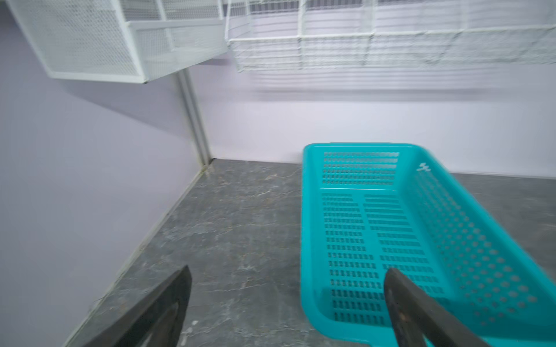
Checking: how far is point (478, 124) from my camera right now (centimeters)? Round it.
48 cm.
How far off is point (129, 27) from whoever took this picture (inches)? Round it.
8 in.
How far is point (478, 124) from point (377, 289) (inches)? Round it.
18 in.
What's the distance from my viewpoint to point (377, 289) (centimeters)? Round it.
30 cm.
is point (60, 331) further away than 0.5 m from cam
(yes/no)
No.
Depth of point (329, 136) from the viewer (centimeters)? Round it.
56 cm.
